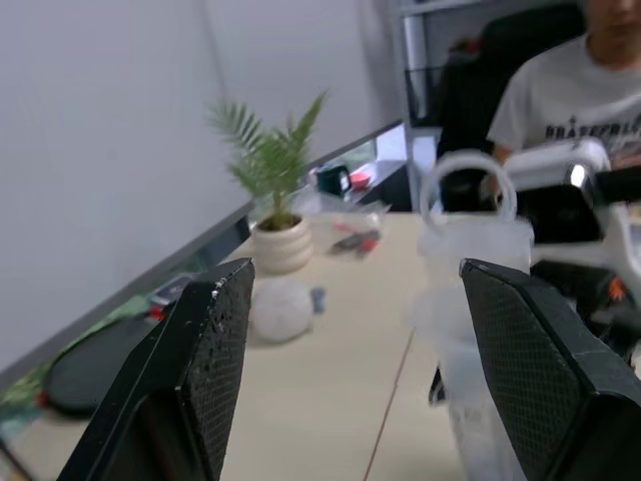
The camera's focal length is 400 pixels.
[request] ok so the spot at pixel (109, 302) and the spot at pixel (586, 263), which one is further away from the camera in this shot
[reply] The spot at pixel (109, 302).
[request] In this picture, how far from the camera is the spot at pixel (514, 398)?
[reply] Roughly 76 mm.
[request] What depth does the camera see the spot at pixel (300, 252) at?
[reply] Roughly 637 mm.
